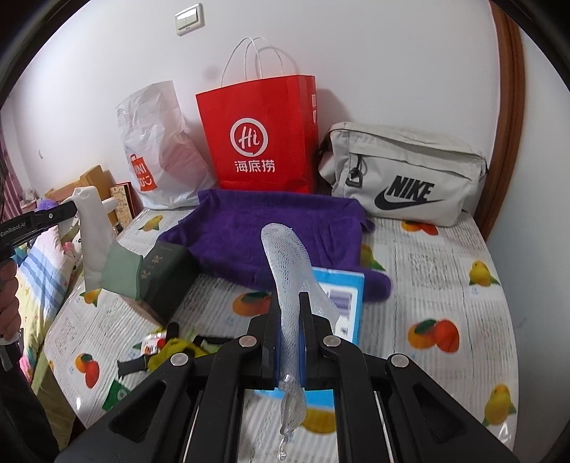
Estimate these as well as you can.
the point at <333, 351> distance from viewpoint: 68 millimetres
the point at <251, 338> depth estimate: 75 millimetres
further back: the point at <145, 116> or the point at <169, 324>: the point at <145, 116>
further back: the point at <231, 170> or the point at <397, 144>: the point at <231, 170>
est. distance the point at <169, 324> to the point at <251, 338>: 272 millimetres
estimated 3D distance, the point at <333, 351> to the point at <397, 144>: 394 millimetres
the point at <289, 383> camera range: 79 millimetres
